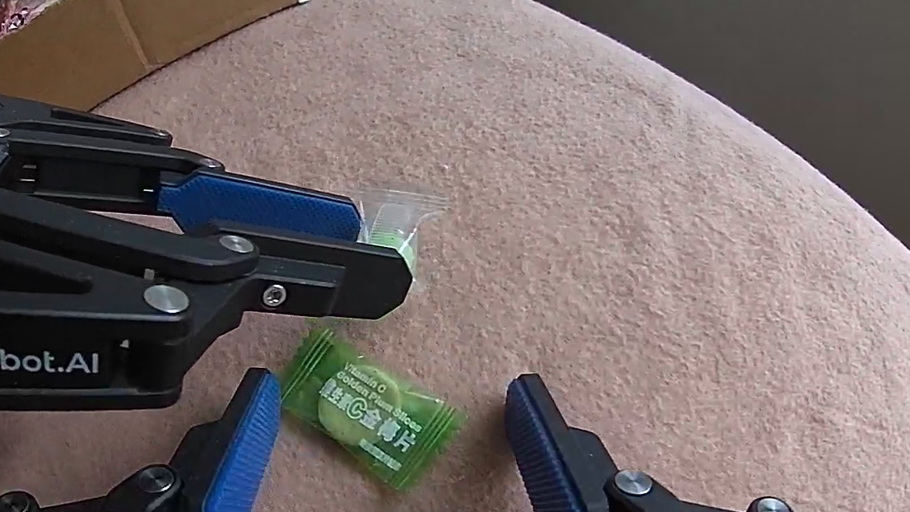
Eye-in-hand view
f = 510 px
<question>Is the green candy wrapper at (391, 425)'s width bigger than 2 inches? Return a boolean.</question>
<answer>false</answer>
